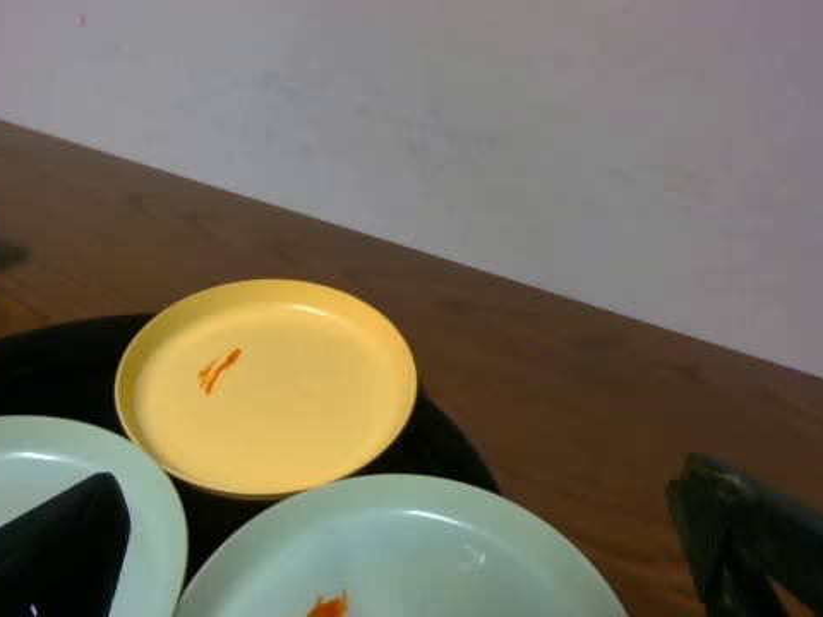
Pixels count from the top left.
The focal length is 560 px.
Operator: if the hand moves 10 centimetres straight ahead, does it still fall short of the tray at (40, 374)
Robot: Yes.
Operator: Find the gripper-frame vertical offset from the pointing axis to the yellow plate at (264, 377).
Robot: 12.2 centimetres down.
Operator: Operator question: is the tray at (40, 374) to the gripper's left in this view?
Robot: Yes.
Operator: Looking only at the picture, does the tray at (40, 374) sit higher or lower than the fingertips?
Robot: Higher.
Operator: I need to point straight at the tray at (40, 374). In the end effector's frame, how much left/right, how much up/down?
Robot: 22.0 centimetres left, 11.4 centimetres down.
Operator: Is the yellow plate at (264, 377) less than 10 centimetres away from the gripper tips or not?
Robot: No.
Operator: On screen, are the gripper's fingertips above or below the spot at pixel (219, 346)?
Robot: Below.
